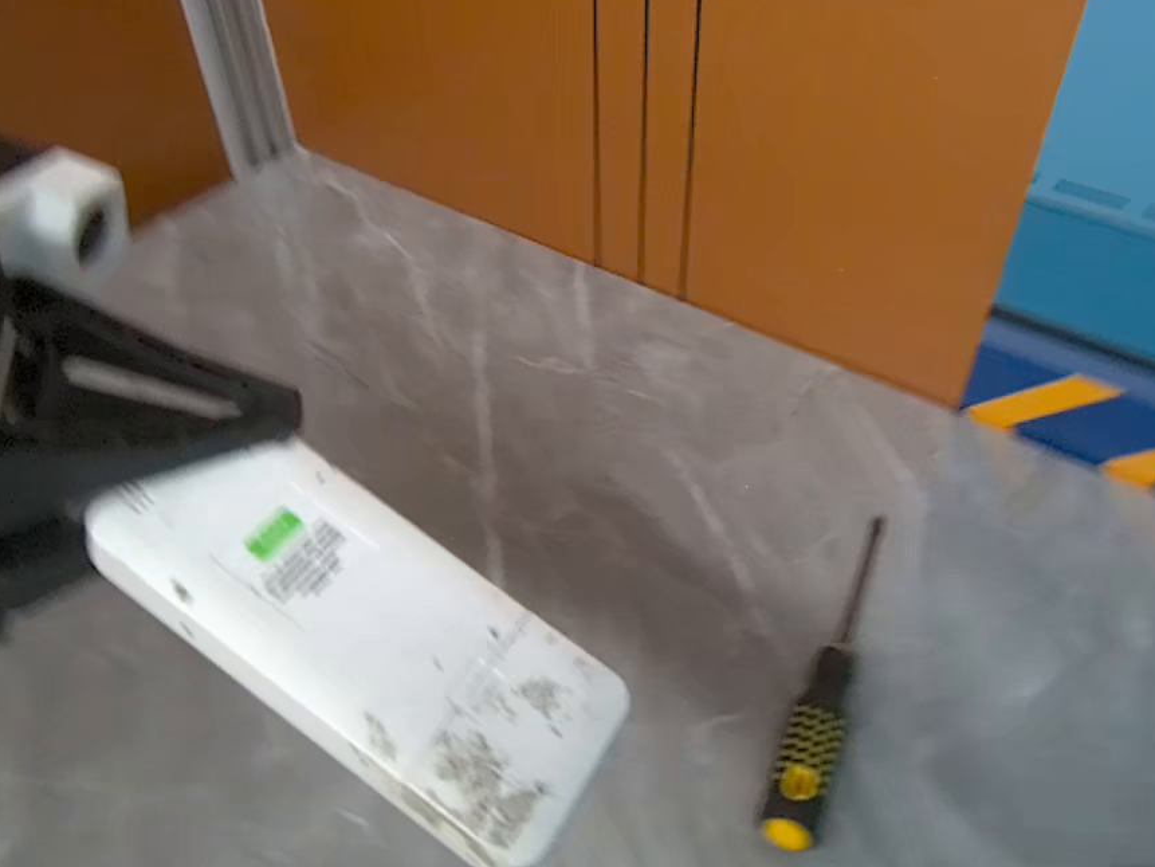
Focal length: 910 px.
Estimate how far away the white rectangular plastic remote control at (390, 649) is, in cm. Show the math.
Physical size: about 13.0 cm
Opposite edges: (171, 476), (579, 798)
Apparent size = sqrt((579 - 171)^2 + (798 - 476)^2) = 520 px
Depth = focal length * physical size / apparent size = 910 * 13.0 / 520 = 22.8 cm
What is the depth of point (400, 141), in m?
0.734
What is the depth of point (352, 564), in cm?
23.9
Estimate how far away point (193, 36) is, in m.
0.707
